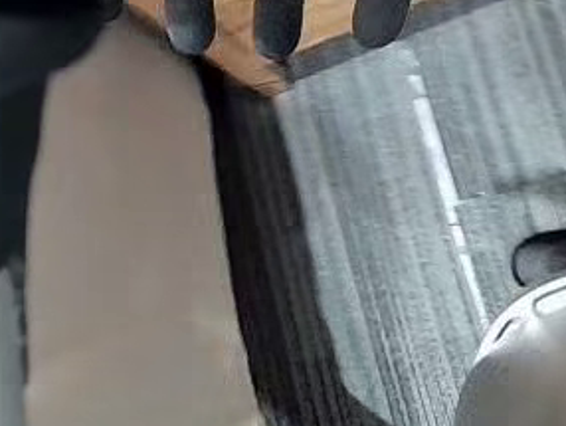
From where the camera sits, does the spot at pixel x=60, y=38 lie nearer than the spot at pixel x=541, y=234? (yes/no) Yes.
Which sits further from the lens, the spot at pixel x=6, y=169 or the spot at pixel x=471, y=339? The spot at pixel x=471, y=339.
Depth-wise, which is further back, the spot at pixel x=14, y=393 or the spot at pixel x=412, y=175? The spot at pixel x=412, y=175.
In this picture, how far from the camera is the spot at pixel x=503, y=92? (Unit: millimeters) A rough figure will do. 613 mm.
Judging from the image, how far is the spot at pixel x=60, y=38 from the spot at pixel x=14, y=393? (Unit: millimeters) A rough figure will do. 47 mm.
